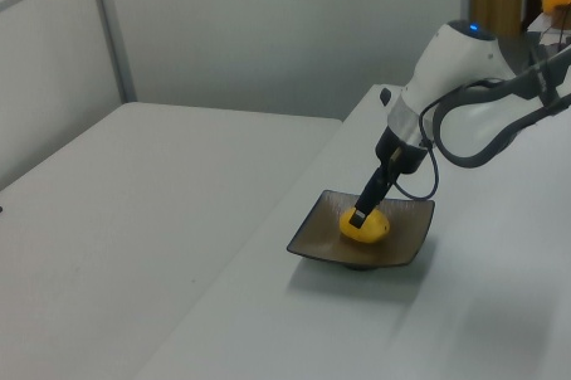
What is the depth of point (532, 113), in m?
0.952
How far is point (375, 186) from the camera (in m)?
1.161
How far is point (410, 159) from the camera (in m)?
1.156
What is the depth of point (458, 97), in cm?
98.9
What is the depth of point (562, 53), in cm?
92.8
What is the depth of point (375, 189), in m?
1.162
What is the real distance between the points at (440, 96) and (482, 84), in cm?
6.9
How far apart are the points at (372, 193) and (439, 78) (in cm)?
20.1
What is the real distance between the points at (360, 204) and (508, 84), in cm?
31.4
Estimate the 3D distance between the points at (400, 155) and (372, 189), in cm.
6.5
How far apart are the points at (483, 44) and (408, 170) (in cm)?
22.2
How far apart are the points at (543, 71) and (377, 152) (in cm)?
31.3
